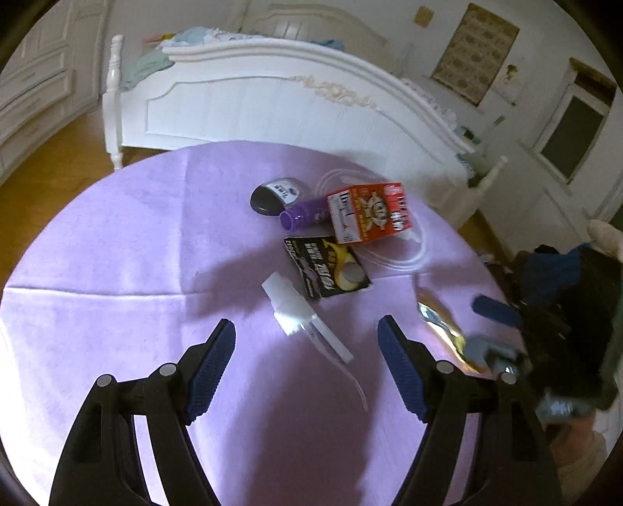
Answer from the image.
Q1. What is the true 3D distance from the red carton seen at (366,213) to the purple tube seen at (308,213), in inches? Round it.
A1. approx. 2 inches

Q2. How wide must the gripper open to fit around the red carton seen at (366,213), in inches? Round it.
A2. approx. 2 inches

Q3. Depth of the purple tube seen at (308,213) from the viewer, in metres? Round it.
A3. approx. 0.21 metres

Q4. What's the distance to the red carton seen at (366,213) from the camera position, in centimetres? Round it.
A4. approx. 19 centimetres

